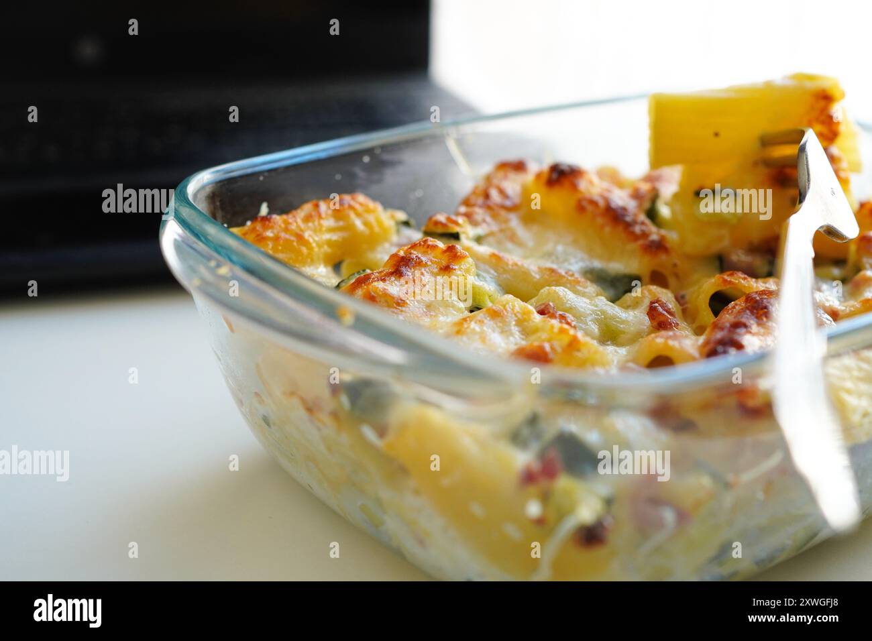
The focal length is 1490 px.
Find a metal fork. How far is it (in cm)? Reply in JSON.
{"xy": [805, 335], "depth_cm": 38.5}
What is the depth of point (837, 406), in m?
0.396
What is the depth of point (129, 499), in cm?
47.4
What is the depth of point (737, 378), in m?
0.369
